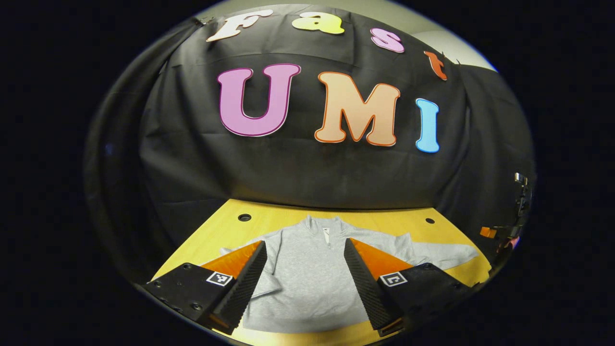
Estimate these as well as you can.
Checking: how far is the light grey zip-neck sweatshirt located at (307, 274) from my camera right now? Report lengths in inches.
about 12 in
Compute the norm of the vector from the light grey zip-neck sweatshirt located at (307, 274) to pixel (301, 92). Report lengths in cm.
about 61 cm
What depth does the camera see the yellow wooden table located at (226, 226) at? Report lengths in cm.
about 45 cm
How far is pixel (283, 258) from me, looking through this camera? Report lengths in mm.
about 341 mm
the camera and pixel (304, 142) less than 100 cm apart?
yes
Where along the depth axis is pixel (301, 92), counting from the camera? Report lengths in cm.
about 46 cm
